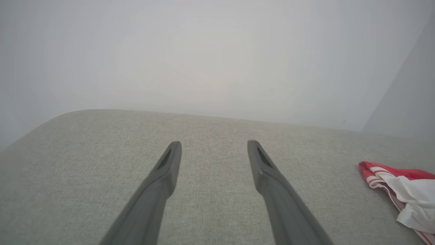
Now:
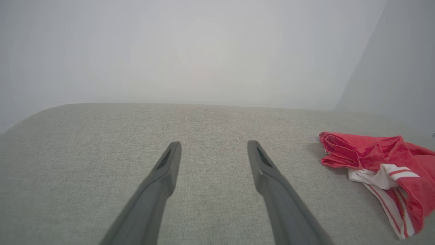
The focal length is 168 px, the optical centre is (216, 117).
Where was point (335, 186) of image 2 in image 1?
[382, 232]
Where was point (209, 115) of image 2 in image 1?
[233, 132]
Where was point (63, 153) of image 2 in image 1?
[81, 166]
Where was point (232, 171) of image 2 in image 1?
[264, 205]
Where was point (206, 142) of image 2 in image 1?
[232, 165]
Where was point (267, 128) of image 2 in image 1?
[298, 151]
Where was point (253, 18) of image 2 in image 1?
[282, 30]
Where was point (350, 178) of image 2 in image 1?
[399, 221]
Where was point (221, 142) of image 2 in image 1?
[249, 167]
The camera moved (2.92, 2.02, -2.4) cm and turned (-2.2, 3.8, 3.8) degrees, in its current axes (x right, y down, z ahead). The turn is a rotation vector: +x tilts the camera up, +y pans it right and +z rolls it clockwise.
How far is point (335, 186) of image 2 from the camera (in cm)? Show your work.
In image 1: (382, 232)
Lens distortion: too large to triangulate
Depth by eye ≈ 23.1 cm
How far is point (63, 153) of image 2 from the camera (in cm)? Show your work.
In image 1: (81, 166)
Lens distortion: too large to triangulate
Depth by eye ≈ 24.5 cm
